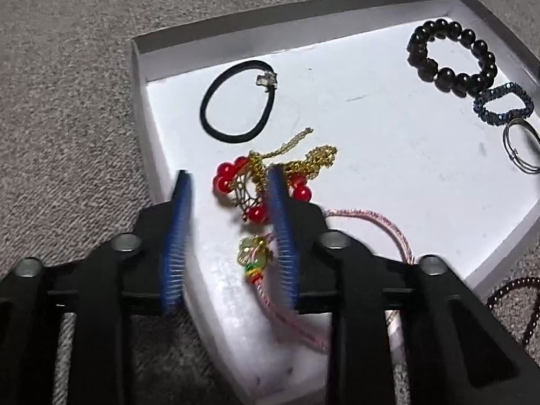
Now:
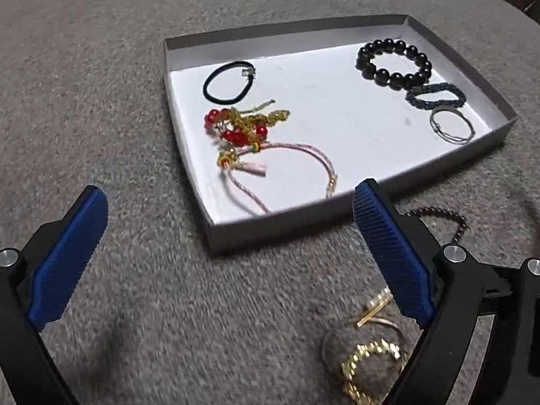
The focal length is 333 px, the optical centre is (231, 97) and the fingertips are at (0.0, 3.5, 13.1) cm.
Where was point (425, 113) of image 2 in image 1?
[497, 132]
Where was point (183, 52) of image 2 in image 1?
[166, 53]
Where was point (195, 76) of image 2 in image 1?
[185, 90]
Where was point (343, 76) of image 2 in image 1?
[394, 77]
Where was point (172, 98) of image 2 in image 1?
[152, 134]
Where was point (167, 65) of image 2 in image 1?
[141, 77]
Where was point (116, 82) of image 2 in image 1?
[68, 104]
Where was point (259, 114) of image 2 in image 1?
[293, 161]
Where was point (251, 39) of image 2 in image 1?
[264, 26]
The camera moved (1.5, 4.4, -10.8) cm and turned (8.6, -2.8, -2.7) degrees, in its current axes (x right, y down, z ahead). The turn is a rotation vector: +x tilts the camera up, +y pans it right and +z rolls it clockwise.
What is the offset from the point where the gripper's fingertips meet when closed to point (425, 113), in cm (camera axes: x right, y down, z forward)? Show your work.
Same point in image 1: (497, 132)
Lens distortion: too large to triangulate
Depth ≈ 27.4 cm
Right of the camera ≈ 18.3 cm
Down from the camera ≈ 1.6 cm
From the fingertips = (right, down, depth) − fingertips = (18.3, 1.6, 27.4) − (0.0, 3.5, 13.1) = (18.3, -1.9, 14.3) cm
Between the fingers? no
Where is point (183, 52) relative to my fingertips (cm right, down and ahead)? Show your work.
Same point in image 1: (166, 53)
Lens distortion: small
Corrected for the turn = (166, 53) rotated by (-8.6, 2.8, 2.7) degrees = (184, 101)
Shift in y = 101 − 52 = 49 px
Pixels from centre = 101 − 97 = 4 px
Depth = (focal length × move down − pixels from centre × move ahead) / shift = (333 × 4.4 − 4 × (-10.8)) / 49 = (1465.2 − (-43.2)) / 49 = 1508.4 / 49 = 30.8 cm
Right of the camera = (x − centre x) × depth / focal length = (183 − 231) × 30.8 / 333 = -4.4 cm
Down from the camera = (y − centre y) × depth / focal length = (52 − 97) × 30.8 / 333 = -4.2 cm
From the fingertips = (right, down, depth) − fingertips = (-4.4, -4.2, 30.8) − (0.0, 3.5, 13.1) = (-4.4, -7.7, 17.7) cm
Between the fingers? no
